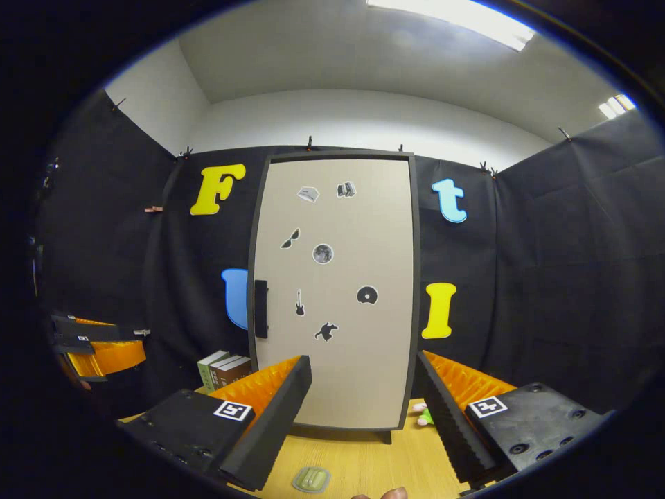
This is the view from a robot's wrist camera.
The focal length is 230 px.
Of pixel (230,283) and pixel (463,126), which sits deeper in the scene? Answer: pixel (463,126)
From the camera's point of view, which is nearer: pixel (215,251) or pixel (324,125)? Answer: pixel (215,251)
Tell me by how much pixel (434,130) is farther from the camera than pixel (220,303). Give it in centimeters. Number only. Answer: 47.5
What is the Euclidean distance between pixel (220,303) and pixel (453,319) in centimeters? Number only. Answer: 99.2
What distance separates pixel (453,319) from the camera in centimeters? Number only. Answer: 81.3
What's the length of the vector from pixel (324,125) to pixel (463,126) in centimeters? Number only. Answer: 108.8
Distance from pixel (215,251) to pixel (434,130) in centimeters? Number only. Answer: 164.7
